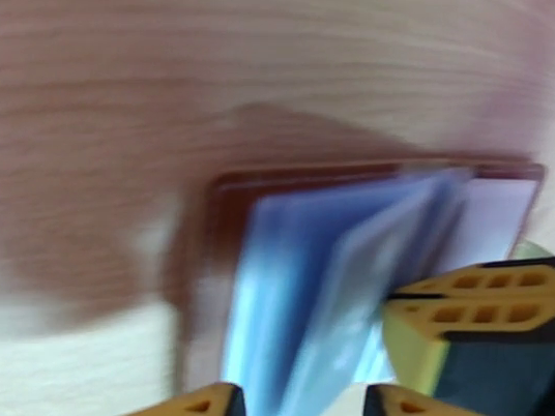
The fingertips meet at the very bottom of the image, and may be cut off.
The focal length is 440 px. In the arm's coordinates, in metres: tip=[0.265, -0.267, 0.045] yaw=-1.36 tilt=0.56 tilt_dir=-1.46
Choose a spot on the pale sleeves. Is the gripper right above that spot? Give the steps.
Pale sleeves: at (334, 297)
Going straight down, the gripper lands at: (242, 316)
Gap right in the picture: about 0.024 m
Gap up in the picture: about 0.002 m
Picture right, in the arm's axes = (cos(yaw), sin(yaw)) = (cos(-1.36), sin(-1.36)) = (0.209, -0.978)
Picture up, in the arm's axes = (-sin(yaw), cos(yaw)) = (0.978, 0.209)
Move = gap right * picture right + gap up * picture up = 0.024 * (0.209, -0.978) + 0.002 * (0.978, 0.209) = (0.007, -0.023) m
Goal = tip + move = (0.265, -0.267) + (0.007, -0.023) = (0.272, -0.290) m
Length of the move = sqrt(0.007^2 + (-0.023)^2) = 0.024 m
Lined up (within 0.02 m)? 0.024 >= 0.02, so no
